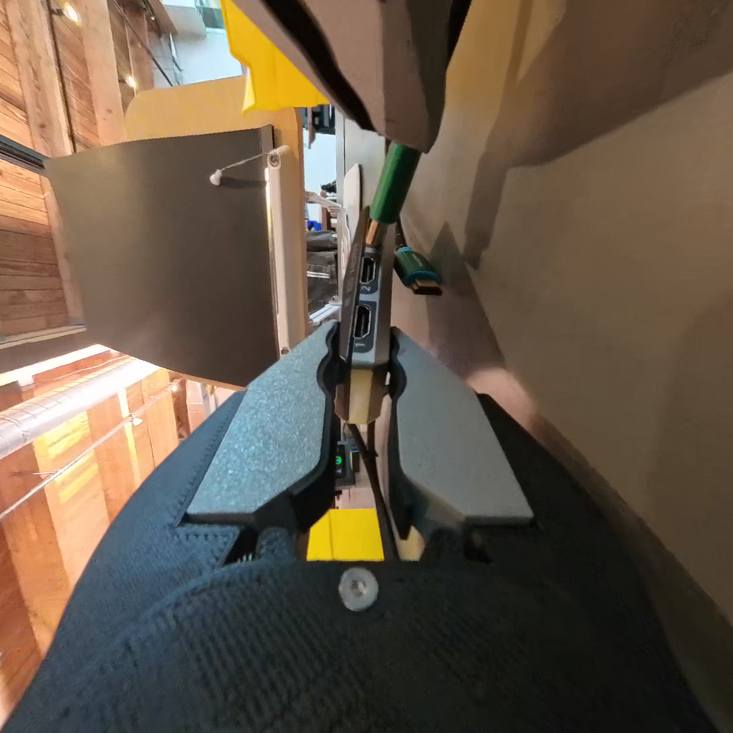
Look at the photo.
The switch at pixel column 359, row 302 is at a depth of 12.2 centimetres.
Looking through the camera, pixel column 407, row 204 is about 20.6 centimetres away.
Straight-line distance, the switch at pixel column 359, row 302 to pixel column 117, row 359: 476.2 centimetres.
